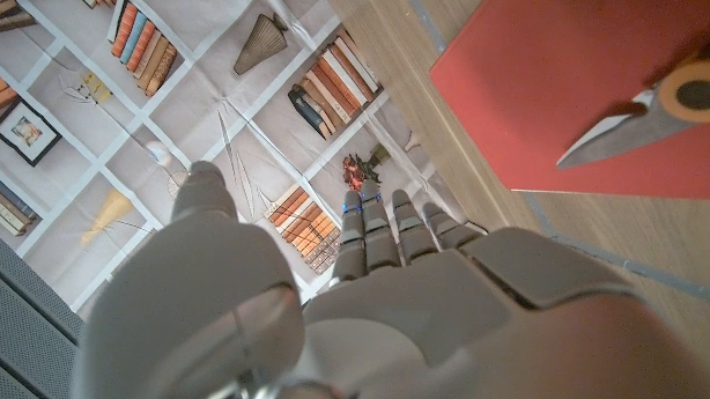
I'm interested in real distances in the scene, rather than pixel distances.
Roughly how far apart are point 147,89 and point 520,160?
0.680 meters

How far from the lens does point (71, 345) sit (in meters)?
1.036

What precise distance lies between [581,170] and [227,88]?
59.0 centimetres

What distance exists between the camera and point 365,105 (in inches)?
22.32

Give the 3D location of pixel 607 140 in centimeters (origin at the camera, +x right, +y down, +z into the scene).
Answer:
(14.6, -3.1, 15.4)

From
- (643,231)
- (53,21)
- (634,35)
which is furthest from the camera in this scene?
(53,21)

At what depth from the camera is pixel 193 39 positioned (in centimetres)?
52.7

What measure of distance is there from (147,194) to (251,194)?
8.97 inches

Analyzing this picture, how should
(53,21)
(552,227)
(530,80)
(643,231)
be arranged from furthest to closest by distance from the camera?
1. (53,21)
2. (552,227)
3. (643,231)
4. (530,80)

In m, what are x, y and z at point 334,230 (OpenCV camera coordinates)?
(-0.048, 0.066, 0.589)

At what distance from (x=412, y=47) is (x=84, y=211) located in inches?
28.97

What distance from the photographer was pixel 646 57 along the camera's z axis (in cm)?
12.7

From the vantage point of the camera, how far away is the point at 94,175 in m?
0.544

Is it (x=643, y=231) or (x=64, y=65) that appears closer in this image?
(x=643, y=231)

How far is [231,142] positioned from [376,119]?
1.044ft

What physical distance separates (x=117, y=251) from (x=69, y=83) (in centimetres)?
33.7

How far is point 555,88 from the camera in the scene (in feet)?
0.578

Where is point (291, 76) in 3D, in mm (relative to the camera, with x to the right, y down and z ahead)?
(-134, -238, 546)

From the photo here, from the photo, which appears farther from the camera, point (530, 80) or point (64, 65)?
point (64, 65)

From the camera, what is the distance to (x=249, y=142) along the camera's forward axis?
554 mm

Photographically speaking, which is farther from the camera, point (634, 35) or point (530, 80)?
point (530, 80)

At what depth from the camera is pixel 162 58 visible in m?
0.528

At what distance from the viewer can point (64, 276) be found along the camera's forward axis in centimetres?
56.2
